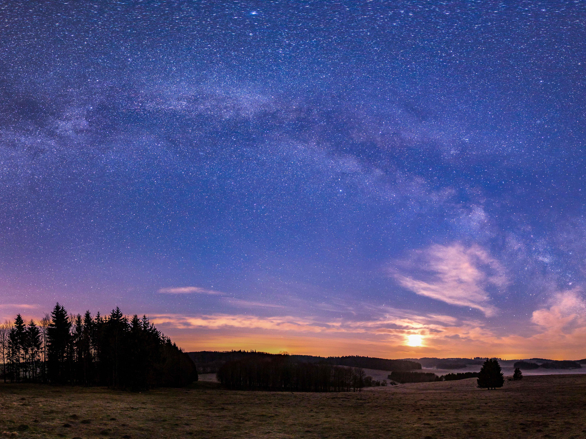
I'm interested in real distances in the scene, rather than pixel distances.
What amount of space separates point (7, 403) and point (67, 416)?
322 inches

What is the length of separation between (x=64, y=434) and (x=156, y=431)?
7.24 m

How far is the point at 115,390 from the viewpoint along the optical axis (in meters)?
73.5

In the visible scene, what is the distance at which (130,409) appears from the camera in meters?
44.3

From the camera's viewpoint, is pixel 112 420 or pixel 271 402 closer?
pixel 112 420

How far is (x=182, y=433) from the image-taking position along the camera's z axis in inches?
1343

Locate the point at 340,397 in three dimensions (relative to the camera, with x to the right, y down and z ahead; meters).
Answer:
(8.66, 32.28, 75.04)

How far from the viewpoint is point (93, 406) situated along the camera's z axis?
43.3 m

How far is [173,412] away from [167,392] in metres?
36.6

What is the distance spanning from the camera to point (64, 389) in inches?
2793

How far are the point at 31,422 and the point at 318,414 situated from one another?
28.9 meters

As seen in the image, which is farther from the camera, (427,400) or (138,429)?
(427,400)

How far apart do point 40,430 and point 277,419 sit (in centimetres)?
2156

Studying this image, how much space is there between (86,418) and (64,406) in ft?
20.7

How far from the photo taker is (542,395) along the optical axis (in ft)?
207

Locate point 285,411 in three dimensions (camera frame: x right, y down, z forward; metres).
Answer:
(-0.81, 23.25, 50.32)

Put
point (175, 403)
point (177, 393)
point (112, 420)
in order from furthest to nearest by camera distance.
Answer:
point (177, 393)
point (175, 403)
point (112, 420)

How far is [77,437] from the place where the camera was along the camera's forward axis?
29.2m

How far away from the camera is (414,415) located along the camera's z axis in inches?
1796

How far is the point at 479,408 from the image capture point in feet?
163

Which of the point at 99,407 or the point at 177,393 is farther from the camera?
the point at 177,393

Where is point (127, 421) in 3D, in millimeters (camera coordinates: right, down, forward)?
(-14643, 17983, 37351)

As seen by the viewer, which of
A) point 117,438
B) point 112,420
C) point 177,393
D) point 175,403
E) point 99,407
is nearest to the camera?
point 117,438
